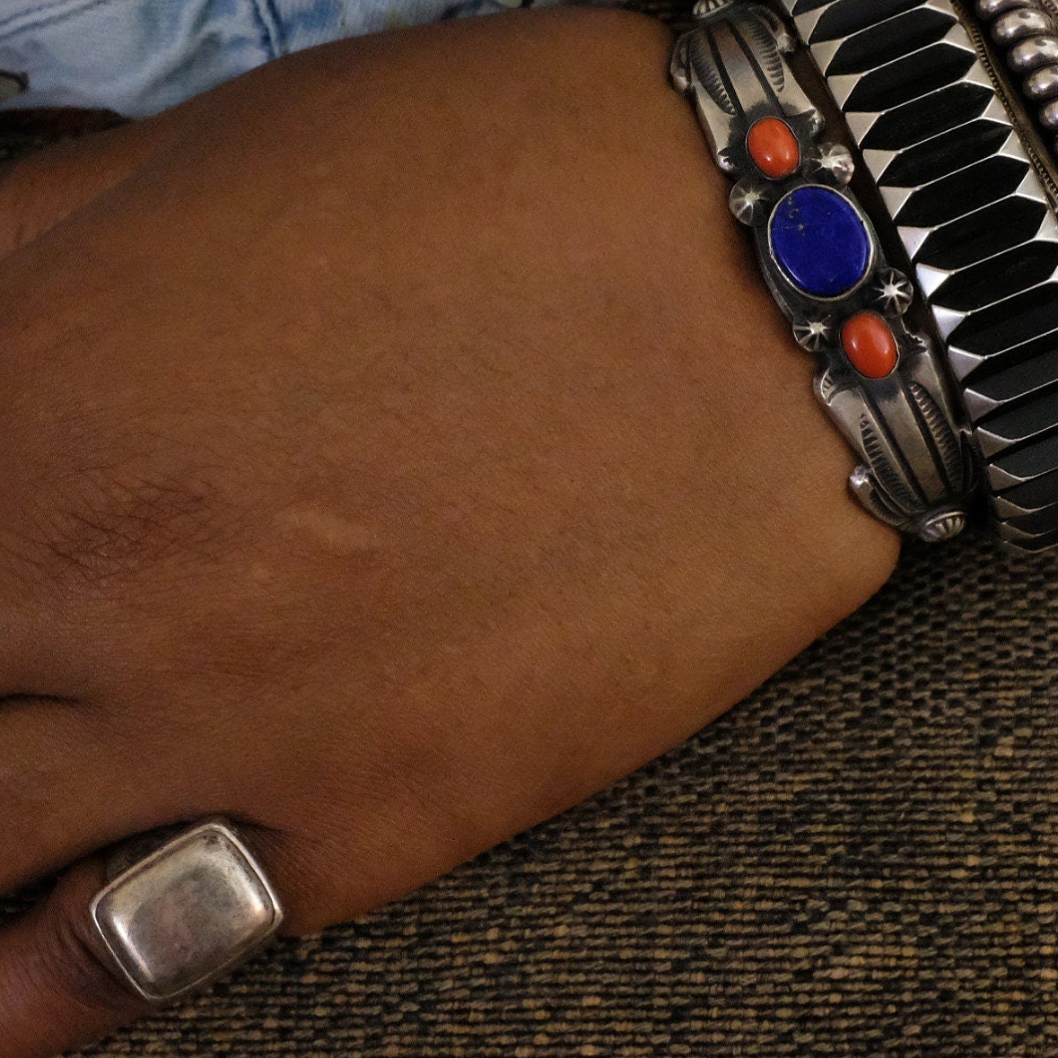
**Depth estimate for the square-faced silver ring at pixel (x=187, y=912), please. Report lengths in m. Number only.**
0.230

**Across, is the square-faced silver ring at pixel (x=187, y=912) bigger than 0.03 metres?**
No.

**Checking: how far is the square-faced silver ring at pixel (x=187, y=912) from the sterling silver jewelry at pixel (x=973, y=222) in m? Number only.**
0.109

